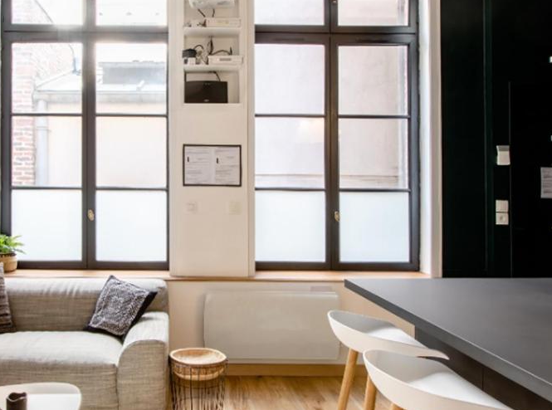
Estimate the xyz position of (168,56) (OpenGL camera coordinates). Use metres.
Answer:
(-0.78, 1.07, -3.63)

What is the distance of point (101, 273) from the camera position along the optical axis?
3.64m

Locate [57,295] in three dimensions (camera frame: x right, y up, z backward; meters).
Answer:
(-1.38, -0.57, -3.16)

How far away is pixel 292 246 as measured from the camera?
385 cm

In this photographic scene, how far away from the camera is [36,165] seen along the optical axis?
375 centimetres

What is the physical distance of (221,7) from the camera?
140 inches

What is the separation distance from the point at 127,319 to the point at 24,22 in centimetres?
237

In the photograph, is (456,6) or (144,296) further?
(456,6)

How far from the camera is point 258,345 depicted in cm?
343

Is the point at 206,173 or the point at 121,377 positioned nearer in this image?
the point at 121,377

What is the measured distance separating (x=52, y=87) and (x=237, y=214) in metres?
1.70

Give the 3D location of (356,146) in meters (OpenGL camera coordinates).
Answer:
(0.61, 0.44, -3.87)

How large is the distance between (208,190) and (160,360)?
131cm

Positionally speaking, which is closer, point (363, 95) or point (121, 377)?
point (121, 377)

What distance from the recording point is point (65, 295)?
316 centimetres

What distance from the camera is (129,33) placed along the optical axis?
3.72m

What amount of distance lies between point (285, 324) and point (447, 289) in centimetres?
152

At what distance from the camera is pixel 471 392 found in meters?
1.45

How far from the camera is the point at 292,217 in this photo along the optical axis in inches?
151

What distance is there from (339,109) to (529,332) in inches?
102

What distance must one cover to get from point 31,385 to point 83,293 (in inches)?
39.3
